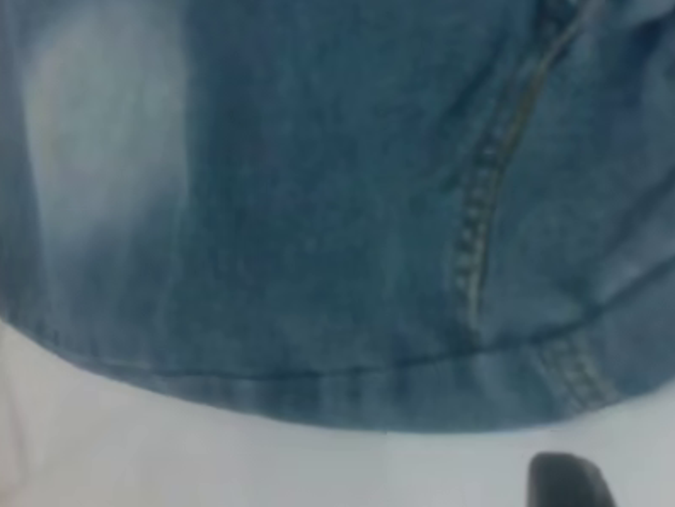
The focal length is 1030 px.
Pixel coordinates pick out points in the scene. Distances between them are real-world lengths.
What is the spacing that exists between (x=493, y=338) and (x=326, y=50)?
0.108 m

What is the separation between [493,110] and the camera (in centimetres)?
25.8

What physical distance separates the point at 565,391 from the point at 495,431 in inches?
1.21

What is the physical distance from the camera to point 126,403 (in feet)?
1.441

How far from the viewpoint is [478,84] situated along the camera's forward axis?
0.263 metres

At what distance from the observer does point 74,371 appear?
48.2 cm

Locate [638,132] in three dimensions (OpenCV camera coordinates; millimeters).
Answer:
(64, -26, 219)

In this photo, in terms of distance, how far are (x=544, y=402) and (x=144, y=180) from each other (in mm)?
204

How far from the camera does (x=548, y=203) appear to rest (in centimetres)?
24.2

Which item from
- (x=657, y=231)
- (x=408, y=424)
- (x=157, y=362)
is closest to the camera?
(x=657, y=231)

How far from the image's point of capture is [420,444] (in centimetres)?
29.3

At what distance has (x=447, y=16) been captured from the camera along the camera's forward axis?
10.61 inches

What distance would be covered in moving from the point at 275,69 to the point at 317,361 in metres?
0.093

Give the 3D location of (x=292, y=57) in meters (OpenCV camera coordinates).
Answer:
(-0.014, -0.061, 0.323)

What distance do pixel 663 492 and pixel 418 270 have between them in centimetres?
8.6

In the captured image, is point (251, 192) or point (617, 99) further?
point (251, 192)

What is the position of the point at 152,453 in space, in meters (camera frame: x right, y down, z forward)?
(-0.074, 0.080, 0.423)

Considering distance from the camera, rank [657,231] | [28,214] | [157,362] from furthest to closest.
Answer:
[28,214] → [157,362] → [657,231]

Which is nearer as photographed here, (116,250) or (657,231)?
(657,231)

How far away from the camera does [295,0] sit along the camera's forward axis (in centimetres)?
31.9

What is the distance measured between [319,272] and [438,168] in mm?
60

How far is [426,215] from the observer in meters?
0.277

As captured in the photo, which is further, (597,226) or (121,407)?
(121,407)
